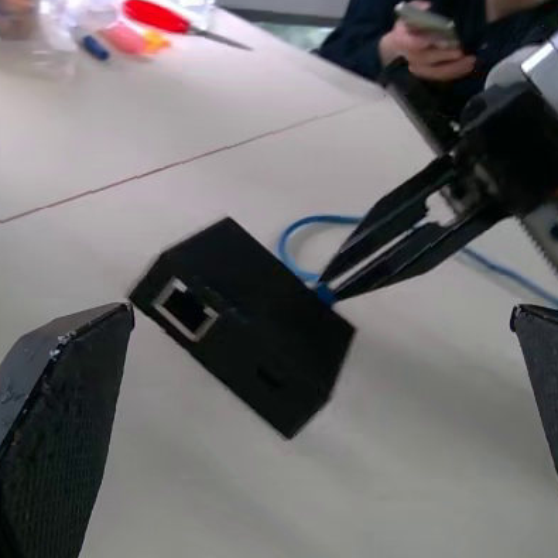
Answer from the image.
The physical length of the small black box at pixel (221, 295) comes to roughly 64 millimetres.
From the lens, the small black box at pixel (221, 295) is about 161 millimetres away.
